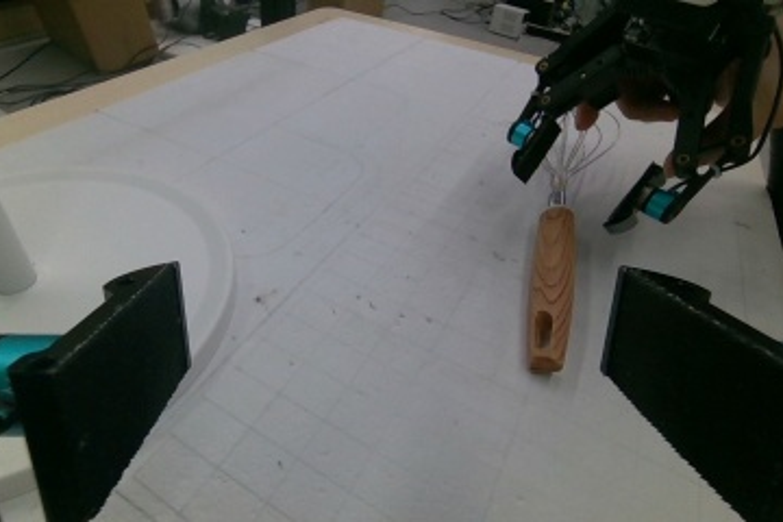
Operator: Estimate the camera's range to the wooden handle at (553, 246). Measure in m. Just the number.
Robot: 0.27
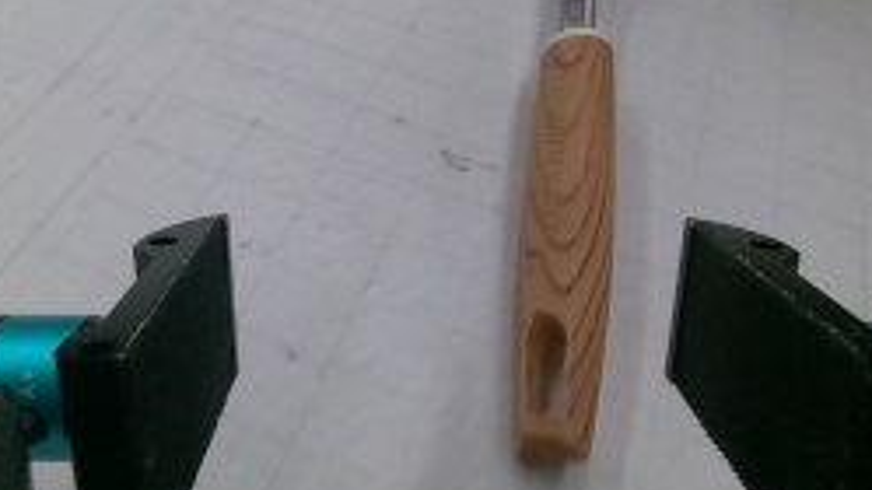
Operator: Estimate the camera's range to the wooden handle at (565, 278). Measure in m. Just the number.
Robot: 0.17
